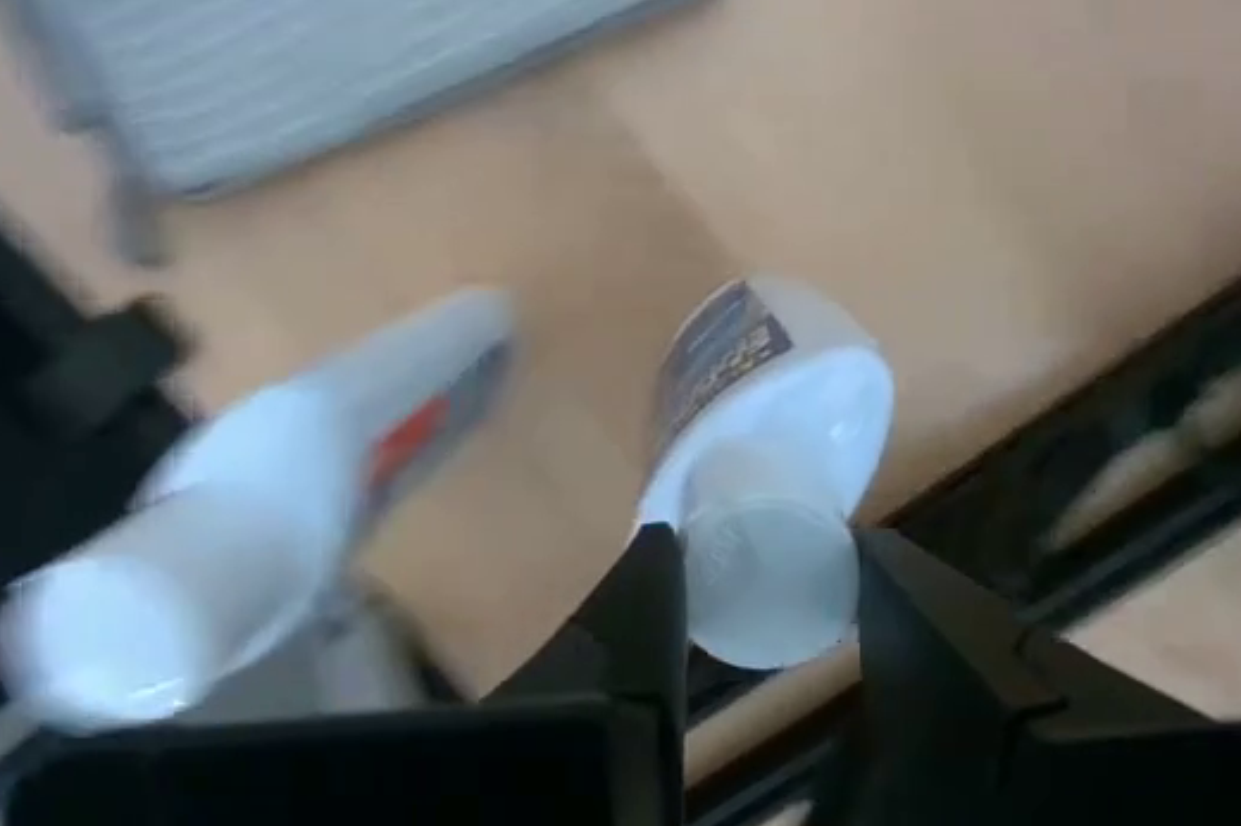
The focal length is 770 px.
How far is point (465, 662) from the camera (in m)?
0.299
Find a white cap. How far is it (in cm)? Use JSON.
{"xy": [132, 622], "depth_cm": 10.7}
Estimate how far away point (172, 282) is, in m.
0.260
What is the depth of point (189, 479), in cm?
12.9
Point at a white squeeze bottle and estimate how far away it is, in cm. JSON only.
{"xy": [179, 593], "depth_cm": 11.1}
